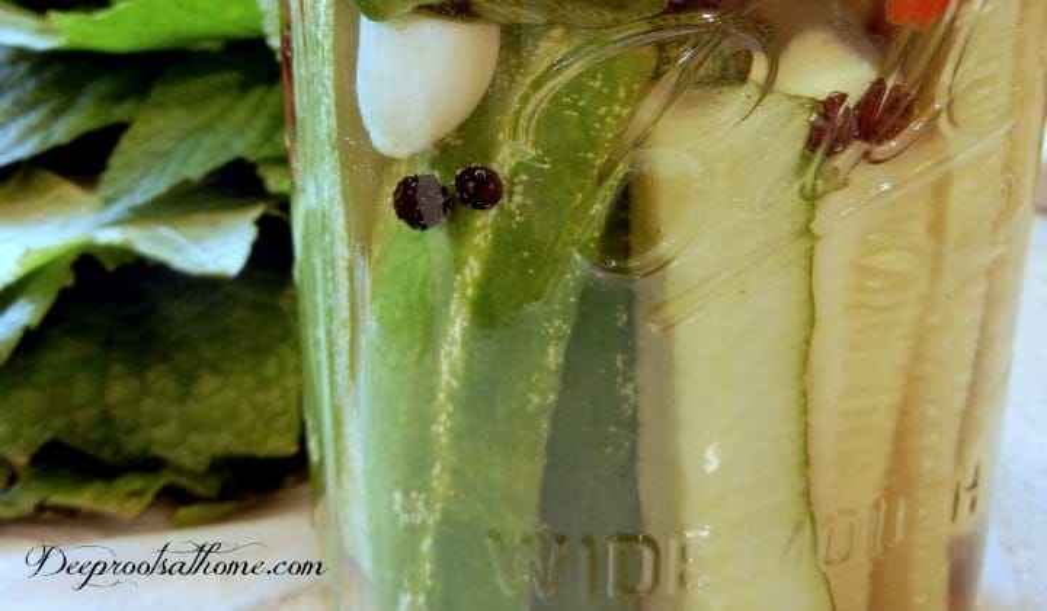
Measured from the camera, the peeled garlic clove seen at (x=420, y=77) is 20.9 centimeters away.
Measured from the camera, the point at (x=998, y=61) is 22.4 centimeters away.
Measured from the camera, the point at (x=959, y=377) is 23.4 centimeters away.
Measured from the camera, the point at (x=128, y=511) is 31.0 centimeters away.
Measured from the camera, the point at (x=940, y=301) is 22.8 centimeters away.
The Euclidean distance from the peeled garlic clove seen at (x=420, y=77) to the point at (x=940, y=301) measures 7.2 centimeters.
